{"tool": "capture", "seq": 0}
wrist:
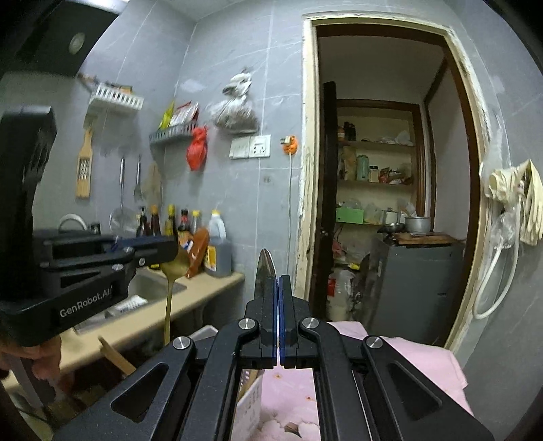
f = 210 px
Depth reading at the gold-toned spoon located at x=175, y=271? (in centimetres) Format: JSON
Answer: {"result_cm": 15.8}
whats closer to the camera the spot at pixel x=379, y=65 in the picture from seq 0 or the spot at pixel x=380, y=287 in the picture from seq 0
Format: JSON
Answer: {"result": "spot at pixel x=380, y=287 in the picture from seq 0"}
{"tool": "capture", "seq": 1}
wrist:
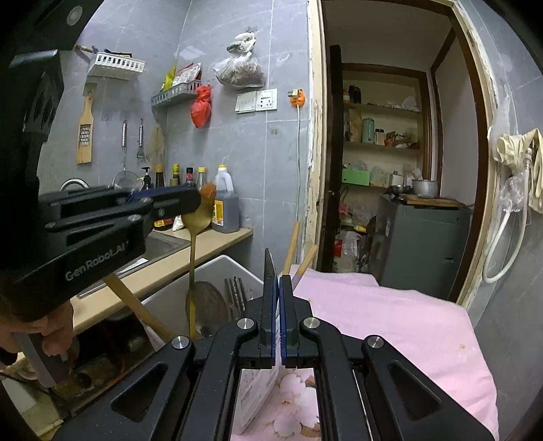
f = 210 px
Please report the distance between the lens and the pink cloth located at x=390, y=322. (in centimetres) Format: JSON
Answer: {"result_cm": 31.1}
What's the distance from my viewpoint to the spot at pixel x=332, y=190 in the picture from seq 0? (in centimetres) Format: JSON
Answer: {"result_cm": 152.5}
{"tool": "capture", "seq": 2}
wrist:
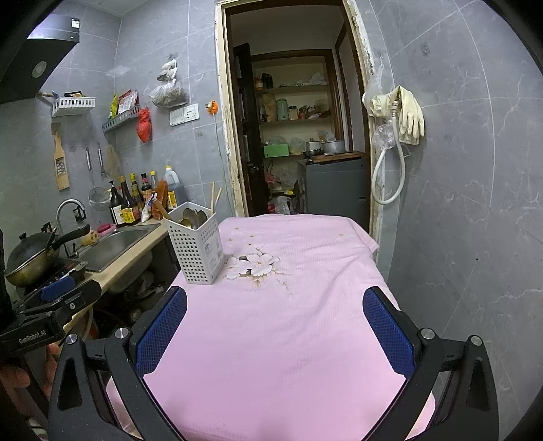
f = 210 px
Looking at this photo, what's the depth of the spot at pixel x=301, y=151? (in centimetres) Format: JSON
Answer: {"result_cm": 210.1}
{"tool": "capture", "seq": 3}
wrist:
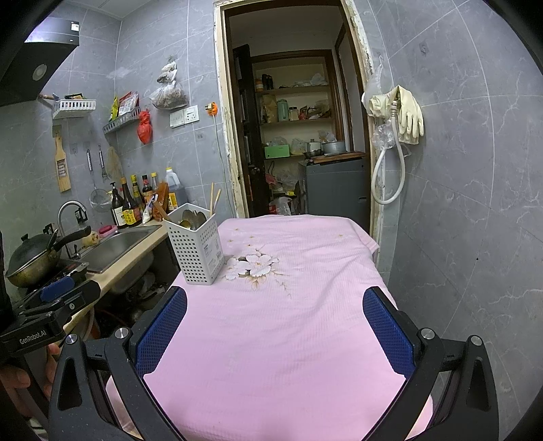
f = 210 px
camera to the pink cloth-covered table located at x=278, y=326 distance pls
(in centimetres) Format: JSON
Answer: {"result_cm": 32.1}
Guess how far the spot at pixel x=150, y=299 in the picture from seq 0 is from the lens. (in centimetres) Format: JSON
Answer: {"result_cm": 68.5}
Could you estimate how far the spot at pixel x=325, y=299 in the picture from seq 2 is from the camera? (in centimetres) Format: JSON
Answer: {"result_cm": 36.5}
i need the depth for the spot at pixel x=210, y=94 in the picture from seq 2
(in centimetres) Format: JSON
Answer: {"result_cm": 84.2}
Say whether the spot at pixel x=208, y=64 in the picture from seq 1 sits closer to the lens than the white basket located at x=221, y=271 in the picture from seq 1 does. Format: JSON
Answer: {"result": false}
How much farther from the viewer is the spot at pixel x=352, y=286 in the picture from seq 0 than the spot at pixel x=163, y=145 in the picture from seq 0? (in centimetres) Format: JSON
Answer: {"result_cm": 63.7}
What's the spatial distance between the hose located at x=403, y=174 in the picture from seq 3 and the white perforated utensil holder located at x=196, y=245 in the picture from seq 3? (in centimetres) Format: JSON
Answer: {"result_cm": 87.1}
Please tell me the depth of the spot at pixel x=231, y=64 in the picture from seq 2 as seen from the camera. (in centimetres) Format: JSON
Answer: {"result_cm": 84.6}
